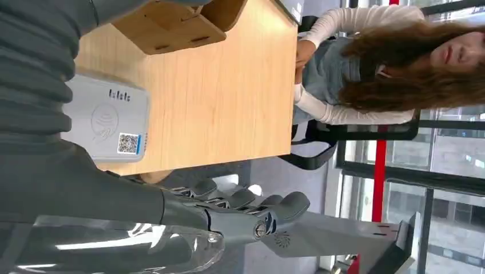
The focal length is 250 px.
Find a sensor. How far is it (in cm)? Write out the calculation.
Pixel: (106, 123)
Opposite edges: (102, 161), (108, 79)
Apparent size = sqrt((108 - 102)**2 + (161 - 79)**2) = 82 px
Real size ~ 8.4 cm
Depth = focal length * real size / apparent size = 250 * 8.4 / 82 = 25.6 cm
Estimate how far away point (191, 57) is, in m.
0.372
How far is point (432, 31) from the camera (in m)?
0.704
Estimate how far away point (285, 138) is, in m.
0.632
